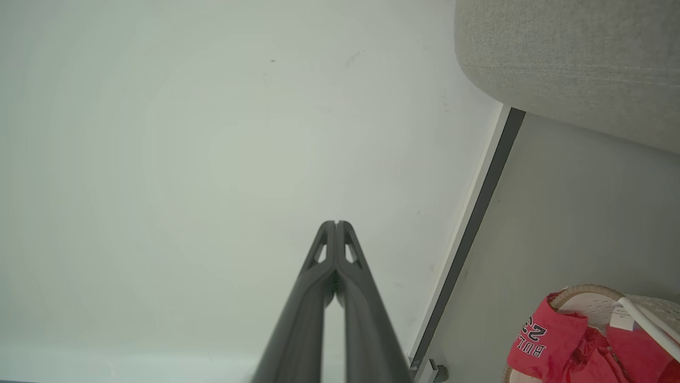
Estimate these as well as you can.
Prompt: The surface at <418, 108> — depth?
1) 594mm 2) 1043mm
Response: 1) 594mm

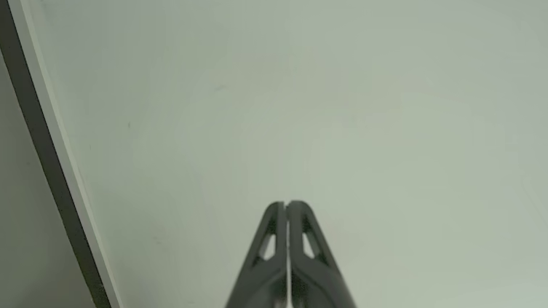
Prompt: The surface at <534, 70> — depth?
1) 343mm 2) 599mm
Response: 2) 599mm

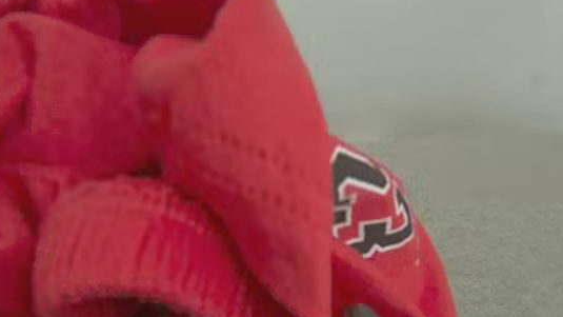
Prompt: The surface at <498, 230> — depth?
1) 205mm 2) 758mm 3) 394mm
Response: 1) 205mm

